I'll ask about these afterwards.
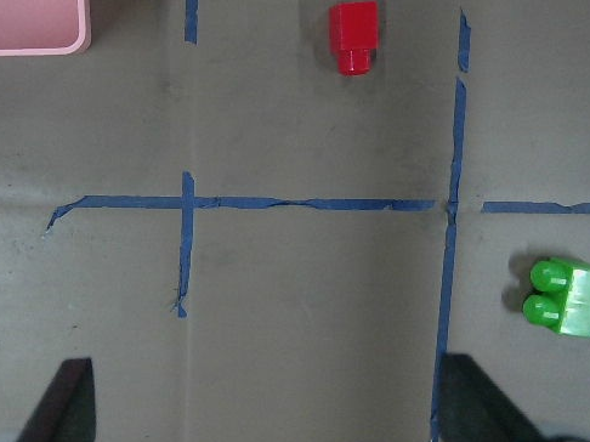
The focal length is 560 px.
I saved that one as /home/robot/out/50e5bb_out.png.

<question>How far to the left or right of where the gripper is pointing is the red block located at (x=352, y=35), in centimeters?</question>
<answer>Right: 9.2 cm</answer>
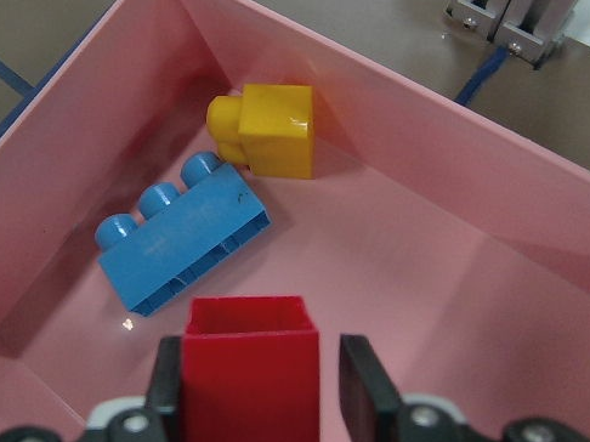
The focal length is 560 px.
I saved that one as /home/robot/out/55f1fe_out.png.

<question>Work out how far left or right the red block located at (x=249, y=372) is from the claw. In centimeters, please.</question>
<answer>Left: 0.5 cm</answer>
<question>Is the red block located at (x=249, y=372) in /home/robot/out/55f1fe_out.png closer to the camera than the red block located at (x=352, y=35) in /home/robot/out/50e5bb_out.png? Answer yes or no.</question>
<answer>Yes</answer>
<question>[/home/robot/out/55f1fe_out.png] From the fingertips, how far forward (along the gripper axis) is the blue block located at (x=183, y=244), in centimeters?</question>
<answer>Around 15.6 cm</answer>
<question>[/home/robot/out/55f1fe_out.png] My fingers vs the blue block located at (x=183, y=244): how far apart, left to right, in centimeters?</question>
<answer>Left: 3.3 cm</answer>
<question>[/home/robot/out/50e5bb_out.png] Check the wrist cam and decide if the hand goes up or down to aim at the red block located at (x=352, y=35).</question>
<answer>Up</answer>
